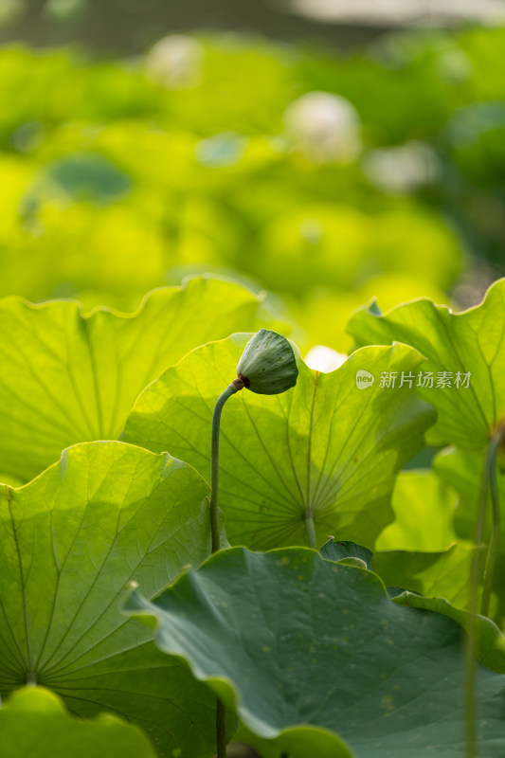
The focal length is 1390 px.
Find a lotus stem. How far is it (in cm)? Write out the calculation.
Position in the image: (216, 461)
Edges: (219, 757), (236, 379)
Size in the image = √((236 − 219)² + (757 − 379)²) = 378 px
True size ≈ 40.5 cm
Depth = focal length × true size / size in the image = 1390 × 40.5 / 378 = 148.9 cm
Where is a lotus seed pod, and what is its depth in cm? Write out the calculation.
Position in the image: (267, 364)
Edges: (266, 329), (269, 394)
Size in the image = √((269 − 266)² + (394 − 329)²) = 65 px
True size ≈ 7.0 cm
Depth = focal length × true size / size in the image = 1390 × 7.0 / 65 = 149.7 cm
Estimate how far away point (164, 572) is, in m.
1.52
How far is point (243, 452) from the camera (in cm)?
164.2
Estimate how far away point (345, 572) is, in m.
1.49
